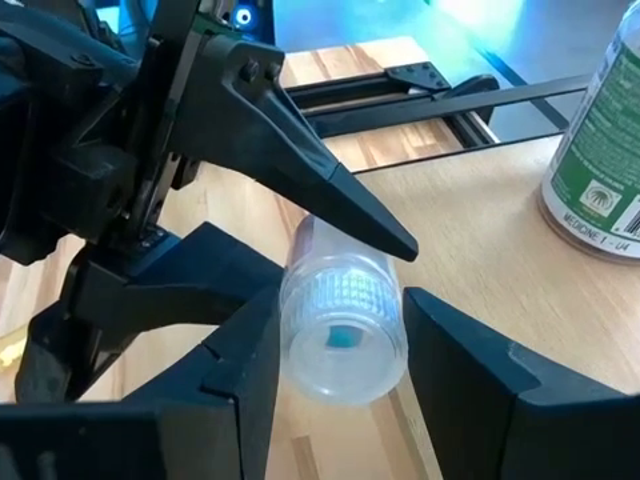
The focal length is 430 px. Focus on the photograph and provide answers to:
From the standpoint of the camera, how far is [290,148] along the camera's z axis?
112 millimetres

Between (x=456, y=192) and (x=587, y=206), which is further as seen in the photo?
(x=456, y=192)

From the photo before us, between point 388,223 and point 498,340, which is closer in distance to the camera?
point 498,340

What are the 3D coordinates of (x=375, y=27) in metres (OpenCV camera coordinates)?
(0.314, -1.208, 2.431)

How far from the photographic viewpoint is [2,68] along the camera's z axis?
0.086m

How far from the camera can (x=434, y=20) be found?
2469 mm

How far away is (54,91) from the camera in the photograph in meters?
0.096

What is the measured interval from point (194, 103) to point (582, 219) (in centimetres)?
15.7

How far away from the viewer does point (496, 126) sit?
464mm

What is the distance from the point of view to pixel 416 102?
0.476m

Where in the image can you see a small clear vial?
[340, 320]

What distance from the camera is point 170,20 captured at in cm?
10.6

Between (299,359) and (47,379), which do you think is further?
(47,379)

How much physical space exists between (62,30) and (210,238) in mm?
77

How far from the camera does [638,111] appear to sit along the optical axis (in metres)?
0.140

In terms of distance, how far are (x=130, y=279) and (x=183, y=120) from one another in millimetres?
50

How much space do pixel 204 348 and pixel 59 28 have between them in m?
0.096

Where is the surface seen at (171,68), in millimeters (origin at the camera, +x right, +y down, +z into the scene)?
(-38, -44, 108)
